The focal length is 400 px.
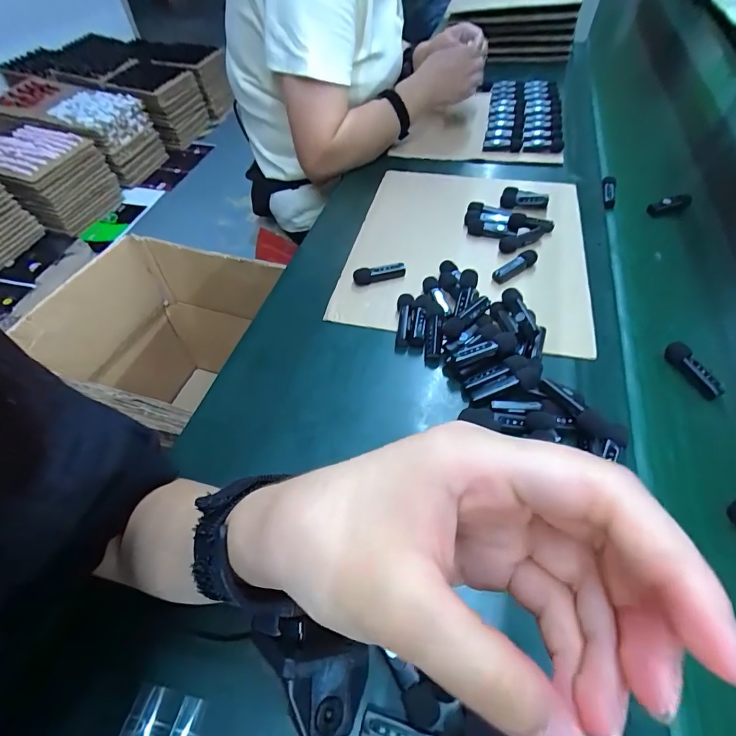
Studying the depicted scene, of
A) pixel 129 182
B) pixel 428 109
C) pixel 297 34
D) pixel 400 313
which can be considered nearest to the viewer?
pixel 400 313

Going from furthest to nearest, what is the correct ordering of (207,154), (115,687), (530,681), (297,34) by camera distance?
(207,154) → (297,34) → (115,687) → (530,681)

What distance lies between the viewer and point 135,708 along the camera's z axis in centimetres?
25.0

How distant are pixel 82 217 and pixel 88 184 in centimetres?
20.5

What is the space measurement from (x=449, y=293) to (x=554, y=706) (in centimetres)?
41.2

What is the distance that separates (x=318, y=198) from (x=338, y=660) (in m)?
0.780

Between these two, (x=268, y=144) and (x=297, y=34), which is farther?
(x=268, y=144)

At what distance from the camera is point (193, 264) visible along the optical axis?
2.329ft

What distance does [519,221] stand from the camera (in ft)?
1.715

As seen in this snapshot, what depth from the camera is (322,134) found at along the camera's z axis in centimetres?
64.4

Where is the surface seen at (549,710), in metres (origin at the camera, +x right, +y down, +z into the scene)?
(0.041, 0.077, 0.089)

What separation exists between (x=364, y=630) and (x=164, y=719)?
0.832 feet

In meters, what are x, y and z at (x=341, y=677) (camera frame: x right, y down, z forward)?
(-0.010, 0.112, 0.144)

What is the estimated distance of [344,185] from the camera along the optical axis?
0.668m

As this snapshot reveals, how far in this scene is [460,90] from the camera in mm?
708

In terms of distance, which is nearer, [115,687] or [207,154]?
[115,687]

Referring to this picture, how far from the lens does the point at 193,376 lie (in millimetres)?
1009

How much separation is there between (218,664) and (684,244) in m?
0.689

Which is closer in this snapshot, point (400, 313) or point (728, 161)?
point (400, 313)

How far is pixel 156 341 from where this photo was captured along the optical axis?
0.951 meters

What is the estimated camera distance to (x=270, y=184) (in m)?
0.847

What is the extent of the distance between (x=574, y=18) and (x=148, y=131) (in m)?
2.163

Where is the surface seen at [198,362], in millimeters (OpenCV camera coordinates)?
(-423, -15, 987)
